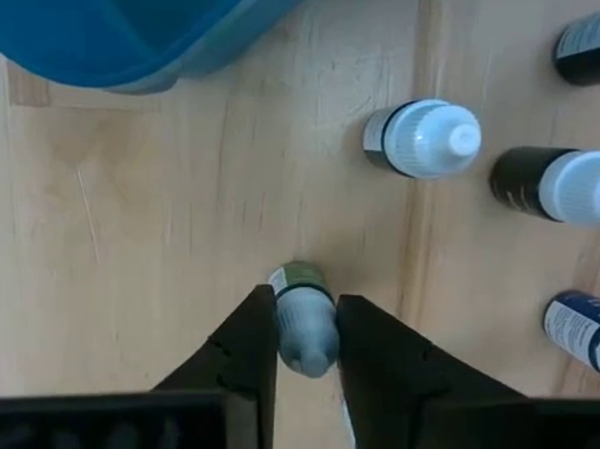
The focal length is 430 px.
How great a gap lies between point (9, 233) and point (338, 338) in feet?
0.341

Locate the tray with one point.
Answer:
[109,37]

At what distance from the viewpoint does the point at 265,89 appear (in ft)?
0.404

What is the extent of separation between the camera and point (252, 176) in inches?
5.02

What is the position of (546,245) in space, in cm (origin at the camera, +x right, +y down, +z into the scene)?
(7.7, 0.6, 13.9)

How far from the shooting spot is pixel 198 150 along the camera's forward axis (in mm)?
125

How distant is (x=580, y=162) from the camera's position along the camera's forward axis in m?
0.103

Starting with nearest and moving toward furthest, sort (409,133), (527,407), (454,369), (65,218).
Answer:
(527,407) < (454,369) < (409,133) < (65,218)

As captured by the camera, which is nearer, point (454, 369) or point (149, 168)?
point (454, 369)

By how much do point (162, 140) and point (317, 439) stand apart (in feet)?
0.365

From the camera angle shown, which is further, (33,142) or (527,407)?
(33,142)

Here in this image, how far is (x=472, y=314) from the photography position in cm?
14.2

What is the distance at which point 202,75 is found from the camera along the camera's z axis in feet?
0.396

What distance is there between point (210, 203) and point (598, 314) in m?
0.116

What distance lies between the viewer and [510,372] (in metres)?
0.147

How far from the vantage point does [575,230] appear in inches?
5.48

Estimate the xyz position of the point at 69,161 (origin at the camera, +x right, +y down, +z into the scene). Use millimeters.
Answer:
(-68, -19, 122)

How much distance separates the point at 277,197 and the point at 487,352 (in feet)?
0.285
